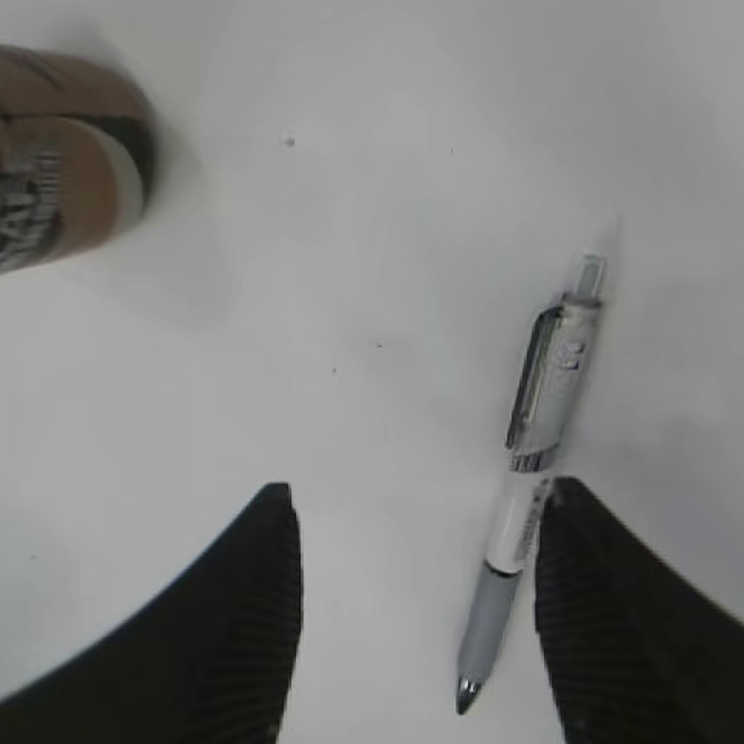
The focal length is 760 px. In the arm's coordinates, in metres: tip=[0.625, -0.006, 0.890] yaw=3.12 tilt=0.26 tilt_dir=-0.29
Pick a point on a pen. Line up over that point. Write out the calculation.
Pen: pixel (561, 341)
Where the gripper would land: (499, 310)
Gap right in the image ≈ 0.018 m
Gap up in the image ≈ -0.007 m
Image right, in the arm's axes = (cos(yaw), sin(yaw)) = (cos(3.12), sin(3.12)) = (-1.000, 0.022)
Image up, in the arm's axes = (-sin(yaw), cos(yaw)) = (-0.022, -1.000)
Move = gap right * image right + gap up * image up = 0.018 * (-1.000, 0.022) + (-0.007) * (-0.022, -1.000) = (-0.018, 0.007) m
New position = tip + move = (0.625, -0.006) + (-0.018, 0.007) = (0.607, 0.001) m
Length of the move = sqrt((-0.018)^2 + 0.007^2) = 0.019 m
Lined up already (within 0.02 m)? 0.019 < 0.02, so yes
